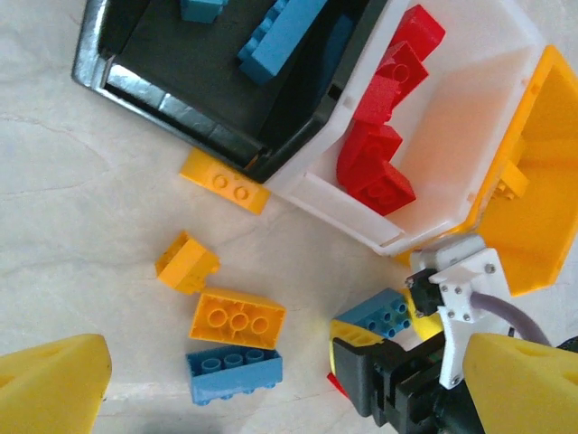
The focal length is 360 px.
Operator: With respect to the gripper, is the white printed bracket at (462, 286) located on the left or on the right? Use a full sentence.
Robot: Relative to my fingers, the white printed bracket at (462, 286) is on my right.
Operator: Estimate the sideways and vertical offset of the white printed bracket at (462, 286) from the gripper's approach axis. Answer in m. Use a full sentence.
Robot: To center the white printed bracket at (462, 286) on the tool axis, the gripper moves 0.092 m right and 0.039 m down.
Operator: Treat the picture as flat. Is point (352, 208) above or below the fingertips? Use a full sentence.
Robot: Point (352, 208) appears above the fingertips in the picture.
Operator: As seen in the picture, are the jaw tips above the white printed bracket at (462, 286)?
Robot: No.
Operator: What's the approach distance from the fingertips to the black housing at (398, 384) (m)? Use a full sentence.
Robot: Moving straight along its axis, the tool tip reaches the level of the black housing at (398, 384) after 0.074 m.
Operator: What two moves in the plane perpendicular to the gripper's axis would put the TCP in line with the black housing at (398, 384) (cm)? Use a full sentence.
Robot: Aligning the claw with the black housing at (398, 384) in the gripper's own frame takes 6.6 cm right and 10.5 cm down.
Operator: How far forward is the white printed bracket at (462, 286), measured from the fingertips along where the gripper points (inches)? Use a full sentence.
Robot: The approach-axis offset between the TCP and the white printed bracket at (462, 286) is 3.2 in.
